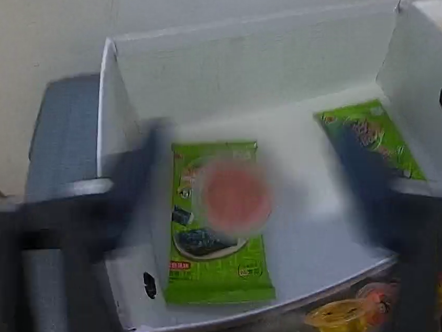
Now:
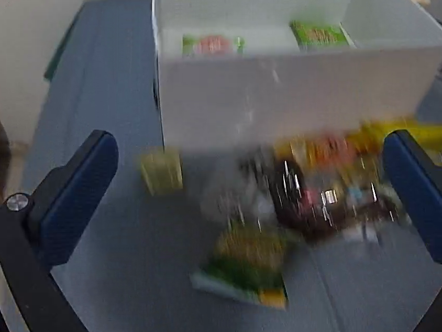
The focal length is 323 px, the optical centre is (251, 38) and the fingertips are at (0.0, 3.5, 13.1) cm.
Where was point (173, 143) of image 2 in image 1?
[184, 324]
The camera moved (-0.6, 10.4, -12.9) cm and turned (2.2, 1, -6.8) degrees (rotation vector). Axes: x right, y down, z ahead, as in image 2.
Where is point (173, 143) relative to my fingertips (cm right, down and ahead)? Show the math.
In image 1: (184, 324)
Lens distortion: too large to triangulate
Estimated depth ≈ 27.3 cm
Right of the camera ≈ -7.0 cm
Down from the camera ≈ 9.4 cm
Offset = (right, down, depth) − fingertips = (-7.0, 9.4, 27.3) − (0.0, 3.5, 13.1) = (-7.0, 5.9, 14.2) cm
Between the fingers? no
